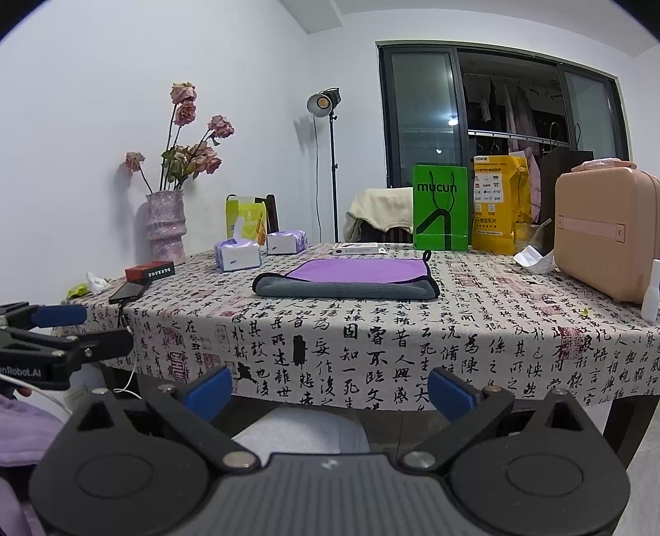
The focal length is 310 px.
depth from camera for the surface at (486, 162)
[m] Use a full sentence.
The surface at (486, 162) appears at a camera distance of 0.785 meters.

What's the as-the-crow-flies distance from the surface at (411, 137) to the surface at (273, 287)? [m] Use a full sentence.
The estimated distance from the surface at (273, 287) to the surface at (411, 137) is 2.241 meters.

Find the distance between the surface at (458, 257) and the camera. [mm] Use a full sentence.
From where the picture was taken, the surface at (458, 257) is about 797 millimeters away.

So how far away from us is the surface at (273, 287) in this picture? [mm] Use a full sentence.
The camera is separated from the surface at (273, 287) by 485 millimeters.

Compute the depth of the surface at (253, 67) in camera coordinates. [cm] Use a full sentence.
The surface at (253, 67) has a depth from the camera of 133.1 centimeters.

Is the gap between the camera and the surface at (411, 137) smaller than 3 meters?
Yes.

